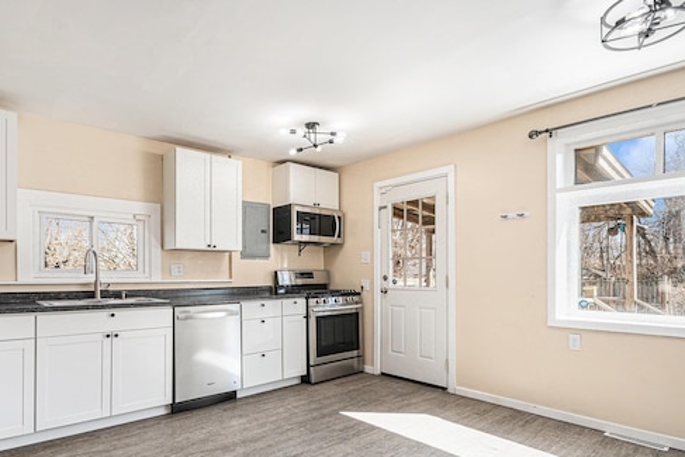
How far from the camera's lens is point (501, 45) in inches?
105

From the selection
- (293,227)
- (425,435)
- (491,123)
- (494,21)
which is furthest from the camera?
(293,227)

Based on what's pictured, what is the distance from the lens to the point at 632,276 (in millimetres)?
3325

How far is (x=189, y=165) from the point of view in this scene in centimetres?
407

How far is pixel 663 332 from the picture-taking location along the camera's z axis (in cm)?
300

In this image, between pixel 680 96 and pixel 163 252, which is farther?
pixel 163 252

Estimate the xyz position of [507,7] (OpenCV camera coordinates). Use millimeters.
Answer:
(822, -1110, 2284)

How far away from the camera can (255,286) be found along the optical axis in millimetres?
4845

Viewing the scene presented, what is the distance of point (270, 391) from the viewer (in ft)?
13.5

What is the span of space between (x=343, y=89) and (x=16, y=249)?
2927mm

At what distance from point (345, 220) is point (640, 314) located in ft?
10.2

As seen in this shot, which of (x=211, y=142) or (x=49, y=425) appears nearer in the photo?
(x=49, y=425)

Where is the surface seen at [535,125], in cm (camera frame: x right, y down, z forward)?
(160, -85, 374)

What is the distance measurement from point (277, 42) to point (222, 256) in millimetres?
2679

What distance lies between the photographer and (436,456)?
2706 millimetres

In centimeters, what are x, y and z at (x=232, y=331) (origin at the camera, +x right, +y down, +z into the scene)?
(-103, 96, 383)

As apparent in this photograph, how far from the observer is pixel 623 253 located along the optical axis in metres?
3.37

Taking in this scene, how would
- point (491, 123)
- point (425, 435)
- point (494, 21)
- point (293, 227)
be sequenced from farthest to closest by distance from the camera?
point (293, 227) → point (491, 123) → point (425, 435) → point (494, 21)

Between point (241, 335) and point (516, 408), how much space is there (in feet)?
8.29

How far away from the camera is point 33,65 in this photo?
2658 millimetres

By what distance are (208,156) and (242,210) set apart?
0.78 metres

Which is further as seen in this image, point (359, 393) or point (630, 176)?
point (359, 393)

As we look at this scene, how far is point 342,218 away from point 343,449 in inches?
119
